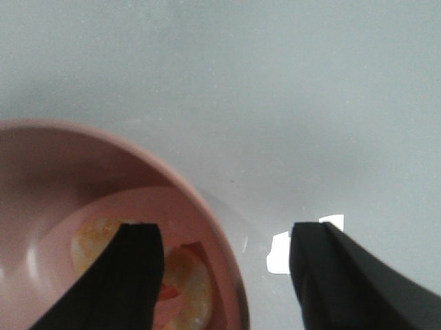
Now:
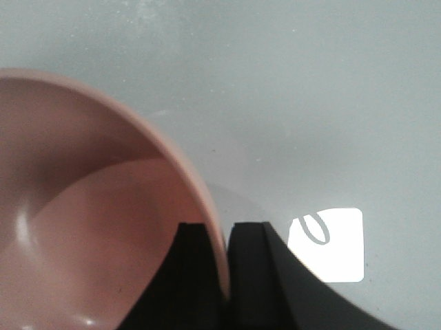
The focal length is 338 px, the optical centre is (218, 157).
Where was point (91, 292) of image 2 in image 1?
out of view
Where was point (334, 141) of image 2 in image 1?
[382, 172]
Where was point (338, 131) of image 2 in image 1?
[388, 161]
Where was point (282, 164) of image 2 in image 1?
[316, 196]
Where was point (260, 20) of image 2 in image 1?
[303, 18]
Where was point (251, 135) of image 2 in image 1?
[282, 159]
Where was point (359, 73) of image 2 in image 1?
[419, 93]
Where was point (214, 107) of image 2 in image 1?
[239, 122]
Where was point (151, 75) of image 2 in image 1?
[163, 78]
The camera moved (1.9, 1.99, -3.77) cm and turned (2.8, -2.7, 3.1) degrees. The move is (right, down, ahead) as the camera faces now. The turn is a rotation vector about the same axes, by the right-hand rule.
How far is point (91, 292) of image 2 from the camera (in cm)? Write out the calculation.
In image 1: out of view, so can't triangulate
Depth by eye ≈ 15.6 cm
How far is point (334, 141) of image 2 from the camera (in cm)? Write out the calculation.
In image 1: (382, 172)
Lens distortion: small
With the camera's turn undone = (382, 172) rotated by (-2.8, 2.7, -3.1) degrees = (404, 180)
Parallax in x = 404 - 334 = 70 px
Pixels from centre = 404 - 218 = 186 px
Depth = (focal length × move right - pixels from centre × move ahead) / parallax = (338 × 1.9 - 186 × (-3.77)) / 70 = (642.2 - (-701.22)) / 70 = 1343.42 / 70 = 19.2 cm
